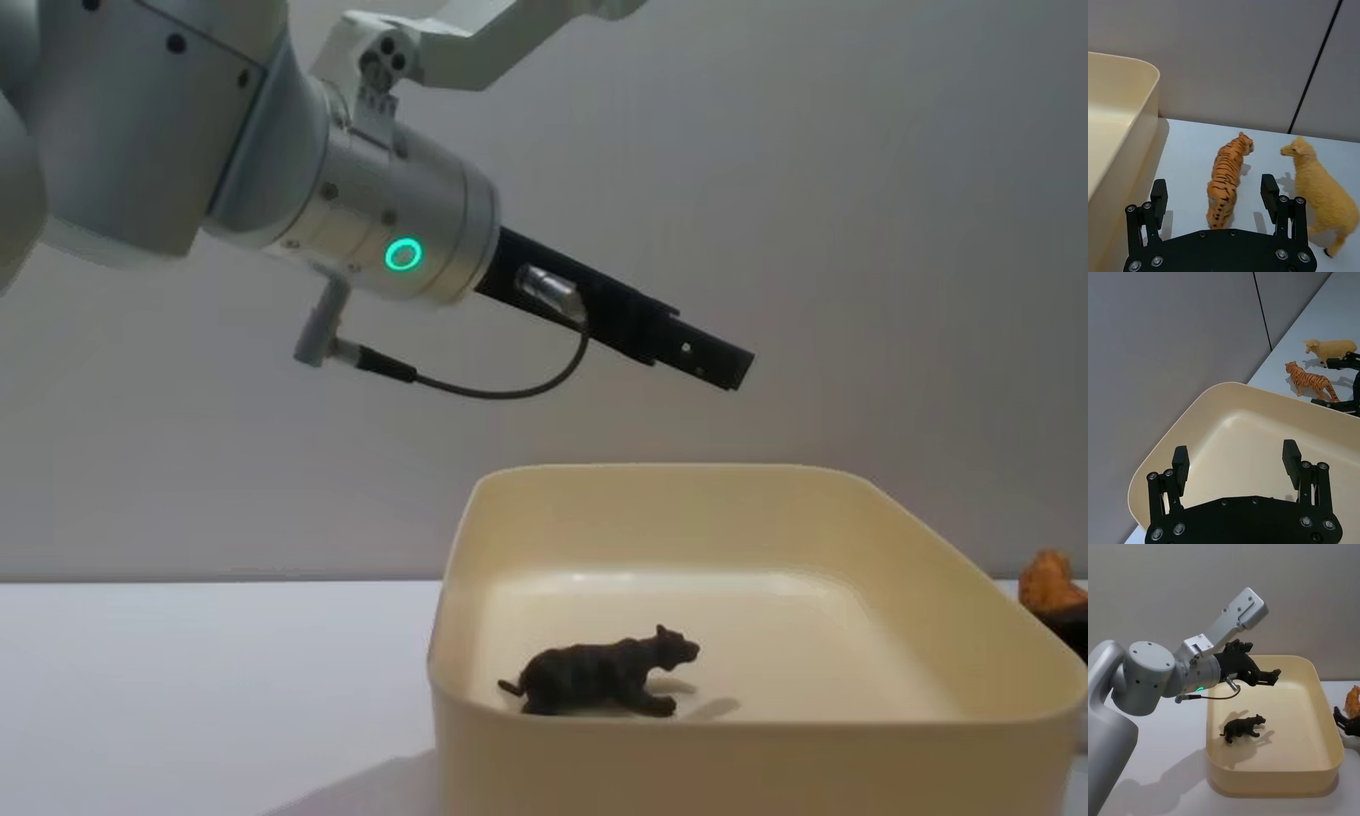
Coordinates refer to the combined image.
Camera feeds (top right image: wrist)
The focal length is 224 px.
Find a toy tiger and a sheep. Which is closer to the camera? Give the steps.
Toy tiger: pixel (1228, 171), depth ≈ 19.9 cm
Sheep: pixel (1322, 195), depth ≈ 17.4 cm
Comparison: 17.4 < 19.9
Answer: sheep
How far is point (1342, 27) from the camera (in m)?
0.261
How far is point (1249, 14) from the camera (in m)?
0.257
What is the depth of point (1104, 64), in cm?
27.6
